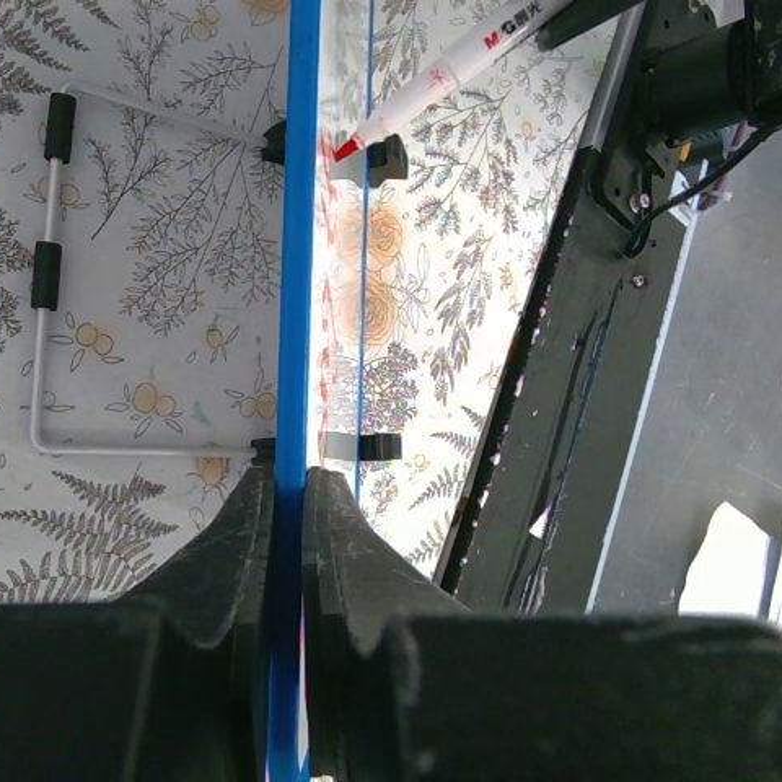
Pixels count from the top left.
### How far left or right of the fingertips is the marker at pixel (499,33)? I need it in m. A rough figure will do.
0.05 meters to the right

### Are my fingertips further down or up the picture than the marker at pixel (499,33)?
down

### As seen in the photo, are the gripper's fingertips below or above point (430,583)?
above

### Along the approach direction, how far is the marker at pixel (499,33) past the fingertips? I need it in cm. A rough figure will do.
roughly 9 centimeters

